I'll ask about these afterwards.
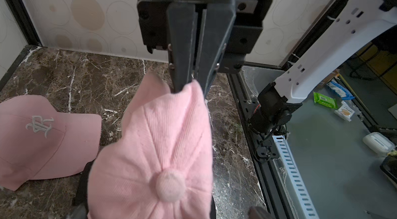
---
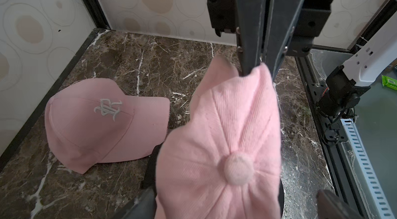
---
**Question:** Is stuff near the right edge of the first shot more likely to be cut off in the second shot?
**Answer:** Yes

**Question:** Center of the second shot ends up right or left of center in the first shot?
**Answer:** Left

